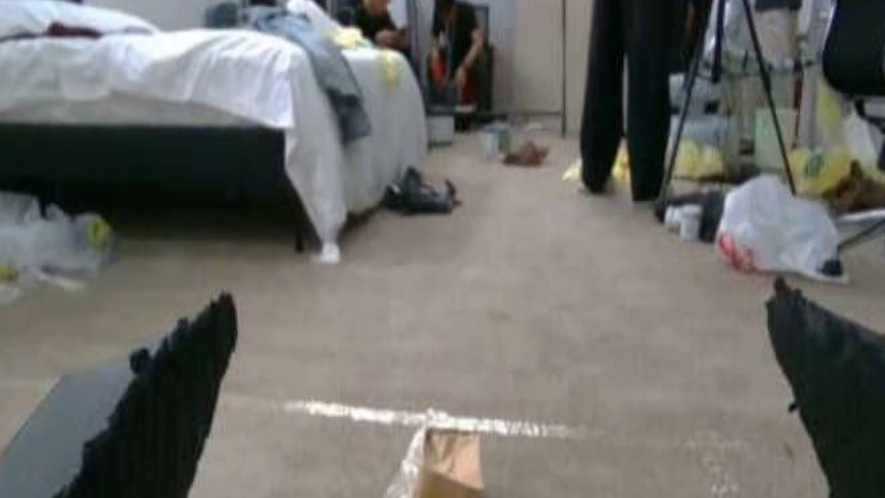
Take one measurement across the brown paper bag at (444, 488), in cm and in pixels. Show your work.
Real size ≈ 9.0 cm
Endpoints: (418, 483), (481, 497)
Apparent size = √((481 − 418)² + (497 − 483)²) = 65 px
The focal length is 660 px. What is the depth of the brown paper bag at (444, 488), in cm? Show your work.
Depth = focal length × real size ÷ apparent size = 660 × 9.0 ÷ 65 = 91.4 cm
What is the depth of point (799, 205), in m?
2.156
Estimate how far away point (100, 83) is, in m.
2.329
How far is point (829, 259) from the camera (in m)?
2.021
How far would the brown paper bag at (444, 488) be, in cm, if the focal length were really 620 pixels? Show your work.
Depth = focal length × real size ÷ apparent size = 620 × 9.0 ÷ 65 = 85.8 cm
